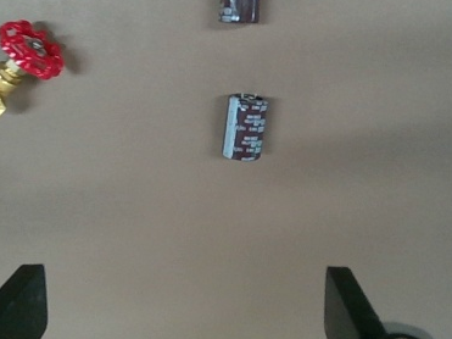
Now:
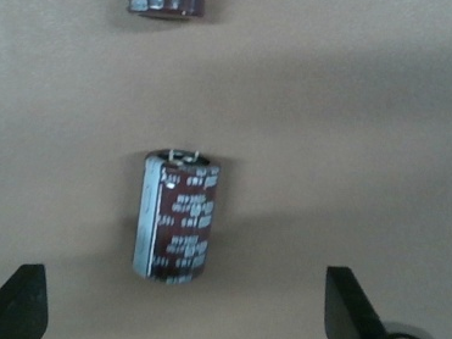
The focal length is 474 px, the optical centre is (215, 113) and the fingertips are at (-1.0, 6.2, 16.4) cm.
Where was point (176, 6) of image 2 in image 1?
[245, 19]
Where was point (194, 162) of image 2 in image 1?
[254, 99]
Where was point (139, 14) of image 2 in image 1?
[225, 22]
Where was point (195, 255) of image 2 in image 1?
[256, 146]
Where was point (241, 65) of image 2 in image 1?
[279, 46]
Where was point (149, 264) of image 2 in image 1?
[232, 150]
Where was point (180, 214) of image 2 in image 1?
[248, 124]
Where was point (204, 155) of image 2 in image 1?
[259, 96]
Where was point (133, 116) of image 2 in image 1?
[219, 75]
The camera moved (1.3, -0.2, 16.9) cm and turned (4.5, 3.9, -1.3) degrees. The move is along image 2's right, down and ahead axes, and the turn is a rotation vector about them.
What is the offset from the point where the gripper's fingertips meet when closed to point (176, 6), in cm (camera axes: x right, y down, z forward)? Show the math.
In image 1: (245, 19)
Lens distortion: small
With the camera's turn undone = (245, 19) rotated by (-4.5, -3.9, 1.3) degrees = (214, 58)
Parallax in y = 58 - 6 = 52 px
Pixels from centre = 58 - 113 = -55 px
Depth = (focal length * move down - pixels from centre * move ahead) / parallax = (474 * (-0.2) - (-55) * 16.9) / 52 = (-94.8 - (-929.5)) / 52 = 834.7 / 52 = 16.1 cm
Right of the camera = (x - centre x) * depth / focal length = (176 - 215) * 16.1 / 474 = -1.3 cm
Down from the camera = (y - centre y) * depth / focal length = (6 - 113) * 16.1 / 474 = -3.6 cm
From the fingertips = (right, down, depth) - fingertips = (-1.3, -3.6, 16.1) - (-1.0, 6.2, 16.4) = (-0.3, -9.8, -0.3) cm
Between the fingers? no
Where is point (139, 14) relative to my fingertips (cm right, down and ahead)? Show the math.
In image 1: (225, 22)
Lens distortion: small
With the camera's turn undone = (225, 22) rotated by (-4.5, -3.9, 1.3) degrees = (194, 60)
Parallax in x = 194 - 139 = 55 px
Pixels from centre = 194 - 215 = -21 px
Depth = (focal length * move right - pixels from centre * move ahead) / parallax = (474 * 1.3 - (-21) * 16.9) / 55 = (616.2 - (-354.9)) / 55 = 971.1 / 55 = 17.7 cm
Right of the camera = (x - centre x) * depth / focal length = (139 - 215) * 17.7 / 474 = -2.8 cm
Down from the camera = (y - centre y) * depth / focal length = (14 - 113) * 17.7 / 474 = -3.7 cm
From the fingertips = (right, down, depth) - fingertips = (-2.8, -3.7, 17.7) - (-1.0, 6.2, 16.4) = (-1.8, -9.9, 1.3) cm
Between the fingers? no
